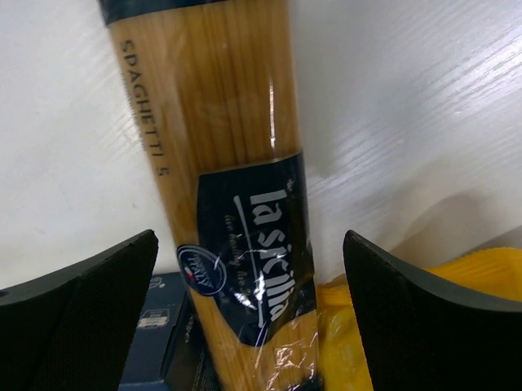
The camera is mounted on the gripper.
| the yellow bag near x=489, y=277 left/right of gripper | right |
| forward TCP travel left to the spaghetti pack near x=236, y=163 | 1.8 cm |
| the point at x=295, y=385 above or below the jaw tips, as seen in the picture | below |
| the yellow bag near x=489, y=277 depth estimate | 13.6 cm |
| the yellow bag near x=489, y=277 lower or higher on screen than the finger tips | lower |
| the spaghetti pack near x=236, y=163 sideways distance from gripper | left by 0.5 cm |
